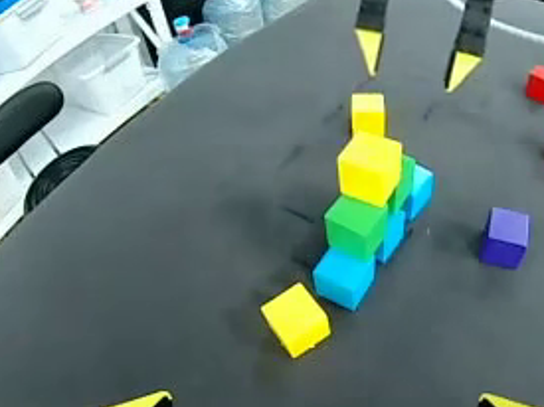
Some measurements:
Numbering the items starting from the image's right edge, which gets number 1, the yellow cube near (297,319) or the purple cube near (505,244)? -> the purple cube
If the image were mistakenly rotated 180 degrees, which side of centre would the purple cube near (505,244) land on, right or left? -> left
